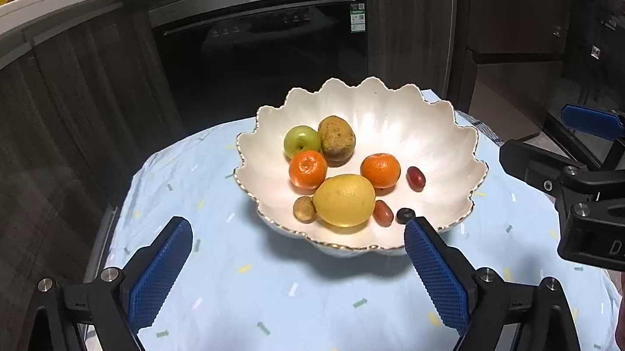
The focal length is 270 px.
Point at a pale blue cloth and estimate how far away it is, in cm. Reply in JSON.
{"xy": [263, 322], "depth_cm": 20.2}
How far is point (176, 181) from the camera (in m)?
0.36
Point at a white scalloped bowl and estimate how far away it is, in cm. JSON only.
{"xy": [396, 122], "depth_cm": 37.9}
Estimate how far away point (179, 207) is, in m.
0.32
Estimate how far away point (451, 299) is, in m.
0.06
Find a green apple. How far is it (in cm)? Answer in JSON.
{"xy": [302, 137], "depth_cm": 33.1}
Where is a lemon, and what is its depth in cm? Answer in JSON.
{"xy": [343, 200], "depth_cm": 24.3}
